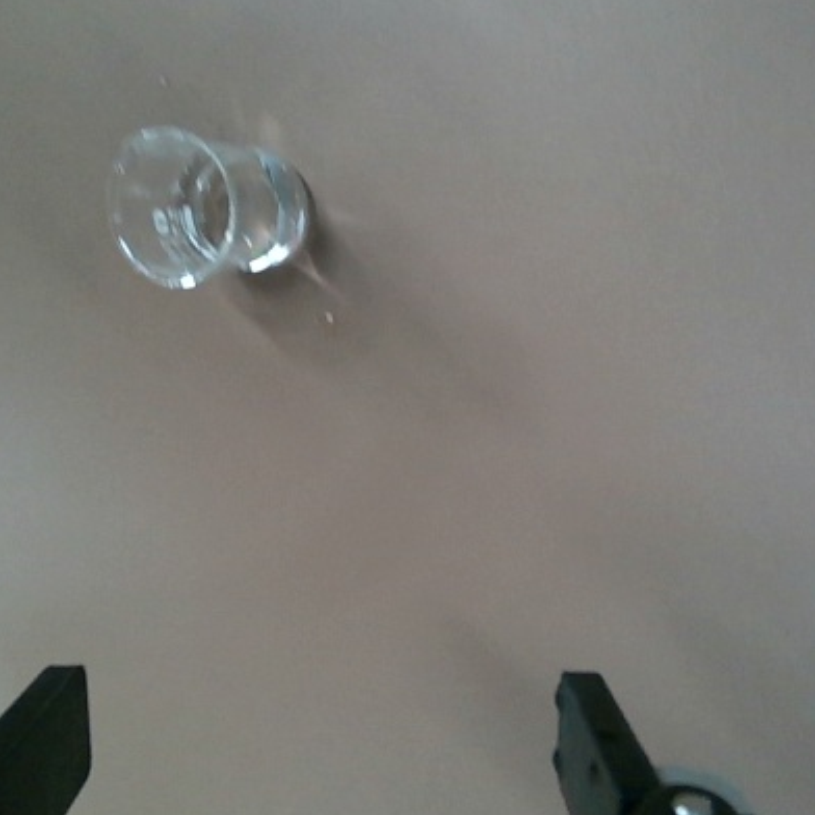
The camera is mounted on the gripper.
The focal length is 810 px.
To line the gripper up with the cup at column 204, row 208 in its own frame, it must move 11 cm up.
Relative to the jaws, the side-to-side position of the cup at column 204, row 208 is 6 cm left.
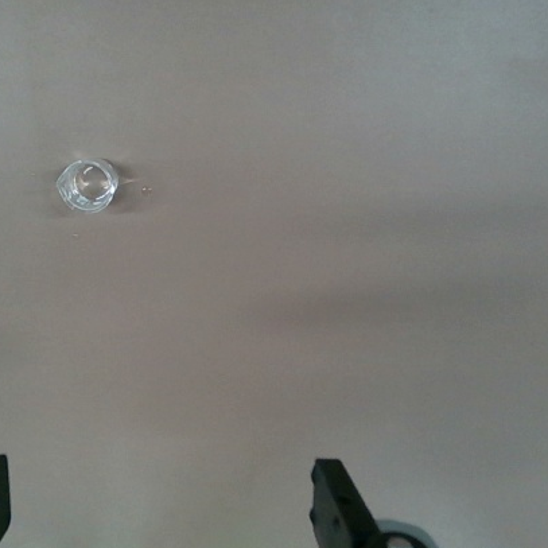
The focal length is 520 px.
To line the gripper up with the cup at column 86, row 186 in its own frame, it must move 11 cm up.
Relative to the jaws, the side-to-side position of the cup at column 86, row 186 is 10 cm left.
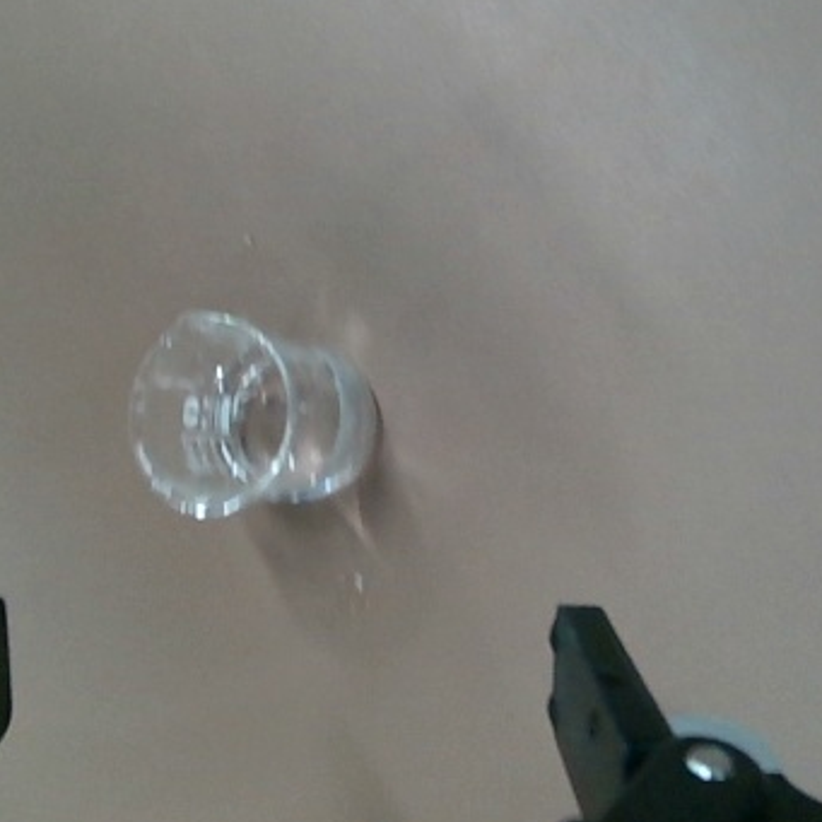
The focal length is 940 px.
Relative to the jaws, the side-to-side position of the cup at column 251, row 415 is 2 cm left.
